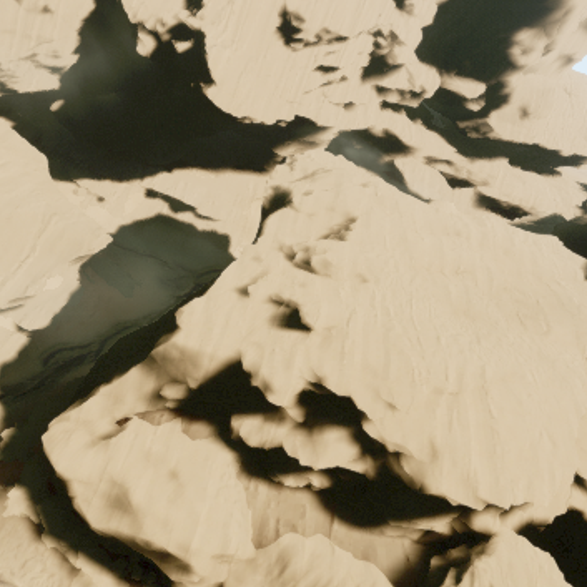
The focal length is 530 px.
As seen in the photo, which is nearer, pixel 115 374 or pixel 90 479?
pixel 90 479

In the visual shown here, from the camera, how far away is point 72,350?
134 feet

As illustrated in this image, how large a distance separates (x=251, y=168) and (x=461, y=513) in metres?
56.8

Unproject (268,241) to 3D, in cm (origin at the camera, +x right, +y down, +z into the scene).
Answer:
(-153, -352, 3455)

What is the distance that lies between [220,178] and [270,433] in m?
48.1

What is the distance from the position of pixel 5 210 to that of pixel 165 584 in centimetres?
2553

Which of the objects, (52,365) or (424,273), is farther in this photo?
(52,365)

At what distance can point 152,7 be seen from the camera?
170 feet

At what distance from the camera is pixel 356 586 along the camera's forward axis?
22.9m

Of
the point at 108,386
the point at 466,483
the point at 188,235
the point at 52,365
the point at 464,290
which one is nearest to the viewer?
the point at 466,483

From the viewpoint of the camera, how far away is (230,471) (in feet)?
86.4

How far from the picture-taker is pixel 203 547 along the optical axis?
2400 cm

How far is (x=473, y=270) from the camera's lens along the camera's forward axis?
3371 cm

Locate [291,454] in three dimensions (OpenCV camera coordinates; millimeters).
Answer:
(30, 7092, 25513)

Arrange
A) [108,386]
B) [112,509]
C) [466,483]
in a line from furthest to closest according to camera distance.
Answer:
[108,386]
[112,509]
[466,483]

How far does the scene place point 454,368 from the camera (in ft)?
86.3

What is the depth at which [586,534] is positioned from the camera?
26.1 m

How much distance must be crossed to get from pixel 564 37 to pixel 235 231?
185 ft

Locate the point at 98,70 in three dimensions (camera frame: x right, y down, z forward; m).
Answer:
(-20.51, -23.79, 55.01)

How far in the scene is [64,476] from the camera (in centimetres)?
2728

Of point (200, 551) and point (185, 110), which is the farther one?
point (185, 110)

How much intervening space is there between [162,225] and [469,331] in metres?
42.4

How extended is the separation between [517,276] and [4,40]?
53.5 meters
